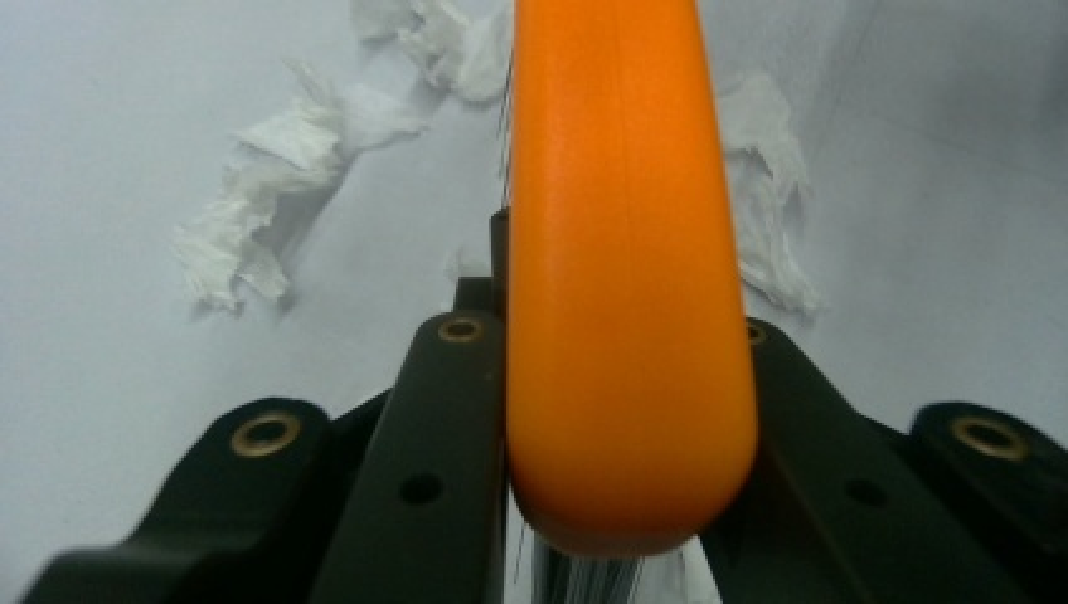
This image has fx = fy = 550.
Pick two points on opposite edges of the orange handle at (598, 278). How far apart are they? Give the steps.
Real size ≈ 2.9 cm
Opposite edges: (510, 278), (736, 278)
Size in the image = 736 - 510 = 226 px
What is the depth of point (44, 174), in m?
0.224
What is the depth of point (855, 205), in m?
0.212
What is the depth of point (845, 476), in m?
0.057
